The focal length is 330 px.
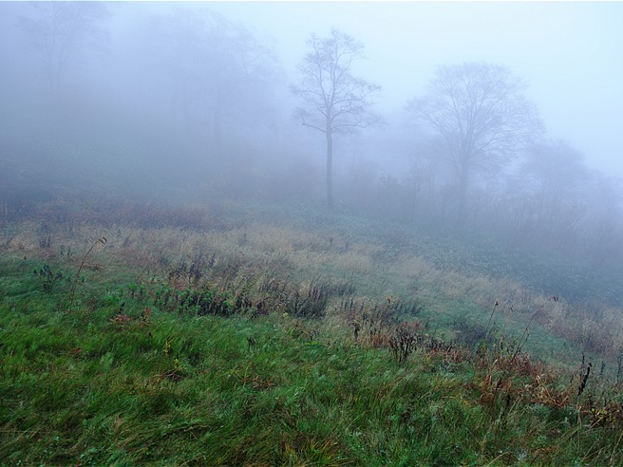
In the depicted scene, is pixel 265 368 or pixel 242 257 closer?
pixel 265 368

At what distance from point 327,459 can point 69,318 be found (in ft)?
12.2

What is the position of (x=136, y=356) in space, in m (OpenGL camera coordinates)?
(-1.84, -1.30, -3.49)

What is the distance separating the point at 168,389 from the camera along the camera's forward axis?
2.81 metres

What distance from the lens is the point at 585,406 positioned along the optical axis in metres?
3.47

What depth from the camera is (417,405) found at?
10.1 ft

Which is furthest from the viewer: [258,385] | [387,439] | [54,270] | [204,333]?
[54,270]

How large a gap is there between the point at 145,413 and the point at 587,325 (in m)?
12.3

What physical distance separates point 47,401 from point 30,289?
352 centimetres

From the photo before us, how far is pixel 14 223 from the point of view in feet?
39.9

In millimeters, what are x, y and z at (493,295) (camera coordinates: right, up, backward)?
(6594, -2255, -11817)

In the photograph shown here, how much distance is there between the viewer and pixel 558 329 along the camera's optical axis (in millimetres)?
9062

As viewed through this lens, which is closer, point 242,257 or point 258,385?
point 258,385

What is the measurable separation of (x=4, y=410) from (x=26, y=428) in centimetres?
25

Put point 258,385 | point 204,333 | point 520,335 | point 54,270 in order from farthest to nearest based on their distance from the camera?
point 520,335 > point 54,270 > point 204,333 > point 258,385

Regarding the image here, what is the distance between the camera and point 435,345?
200 inches

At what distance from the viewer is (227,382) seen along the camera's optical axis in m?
3.12

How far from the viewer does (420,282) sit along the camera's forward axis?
11.9 m

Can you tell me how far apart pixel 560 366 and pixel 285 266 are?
7.26 m

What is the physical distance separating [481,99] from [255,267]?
25854 millimetres

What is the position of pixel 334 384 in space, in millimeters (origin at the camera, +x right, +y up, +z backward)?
(235, -1520, -3295)

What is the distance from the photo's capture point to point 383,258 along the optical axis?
1499 centimetres

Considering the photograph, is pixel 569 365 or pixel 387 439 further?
pixel 569 365
